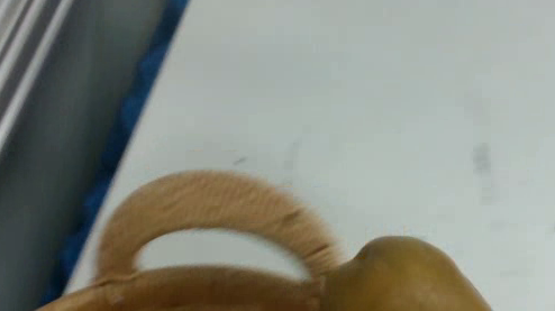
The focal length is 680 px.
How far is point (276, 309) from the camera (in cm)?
29.8
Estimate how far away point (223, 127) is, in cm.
42.3
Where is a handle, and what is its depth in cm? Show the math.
Location: (192, 199)
Endpoints: (106, 226), (323, 223)
Apparent size = √((323 - 106)² + (226 - 223)²) = 217 px
Physical size ≈ 8.5 cm
Depth = focal length · physical size / apparent size = 680 · 8.5 / 217 = 26.6 cm
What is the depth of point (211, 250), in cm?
38.9
